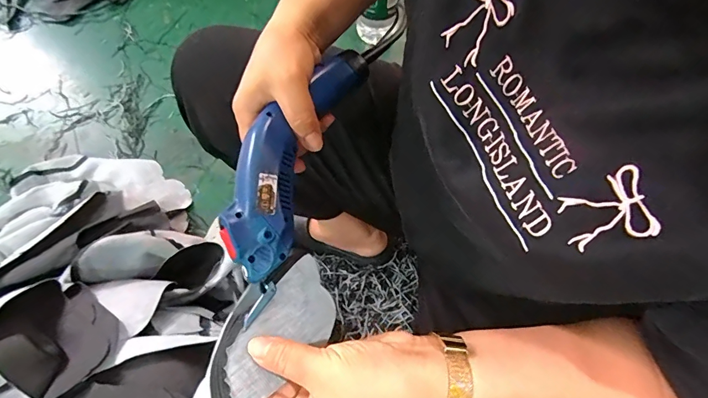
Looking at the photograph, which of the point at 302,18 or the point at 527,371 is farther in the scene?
the point at 302,18

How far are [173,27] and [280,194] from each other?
3.153ft

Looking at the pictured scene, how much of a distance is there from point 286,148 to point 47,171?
791mm

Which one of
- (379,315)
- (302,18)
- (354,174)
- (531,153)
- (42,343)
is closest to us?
(531,153)

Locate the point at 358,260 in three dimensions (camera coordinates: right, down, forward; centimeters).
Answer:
(0.8, 11.3, 75.0)

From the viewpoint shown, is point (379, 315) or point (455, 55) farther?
point (379, 315)

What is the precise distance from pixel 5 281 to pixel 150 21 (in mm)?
716

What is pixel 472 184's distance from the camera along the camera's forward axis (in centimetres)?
26.7

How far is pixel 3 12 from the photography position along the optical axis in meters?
1.06

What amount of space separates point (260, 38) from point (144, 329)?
0.44m

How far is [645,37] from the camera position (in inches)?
6.98

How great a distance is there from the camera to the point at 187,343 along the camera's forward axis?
0.54 metres

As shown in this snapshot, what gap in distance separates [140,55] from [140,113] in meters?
0.18

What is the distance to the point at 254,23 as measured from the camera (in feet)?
3.40

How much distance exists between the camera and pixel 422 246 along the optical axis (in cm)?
39.1

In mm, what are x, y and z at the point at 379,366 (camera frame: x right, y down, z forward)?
(15, 102, 246)

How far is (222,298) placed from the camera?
68.0 centimetres

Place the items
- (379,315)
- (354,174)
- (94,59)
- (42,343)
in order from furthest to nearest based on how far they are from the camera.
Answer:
(94,59) > (379,315) > (42,343) > (354,174)

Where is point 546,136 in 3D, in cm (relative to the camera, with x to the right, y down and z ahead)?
(11.3, -3.6, 23.7)

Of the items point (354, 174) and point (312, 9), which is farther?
point (354, 174)

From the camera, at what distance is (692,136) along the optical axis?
171mm

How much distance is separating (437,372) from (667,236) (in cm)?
14.4

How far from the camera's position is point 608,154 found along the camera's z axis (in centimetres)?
20.5
